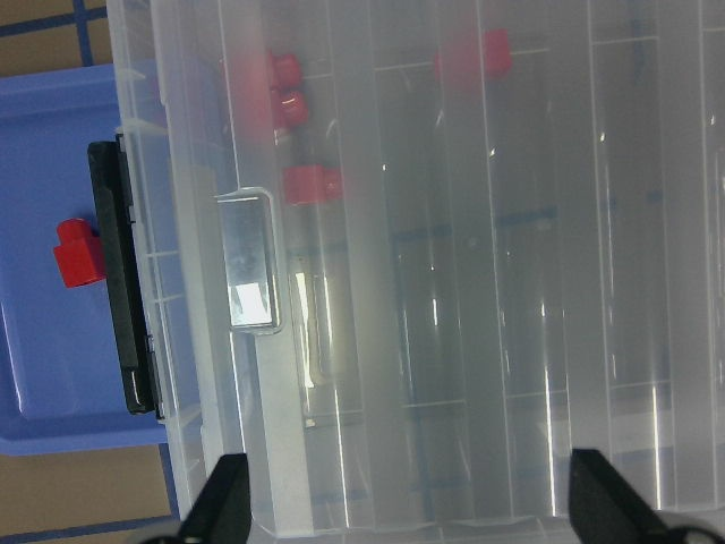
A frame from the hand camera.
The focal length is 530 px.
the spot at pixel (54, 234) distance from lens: 0.477 m
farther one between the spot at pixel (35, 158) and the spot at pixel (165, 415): the spot at pixel (35, 158)
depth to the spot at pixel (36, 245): 0.479 m
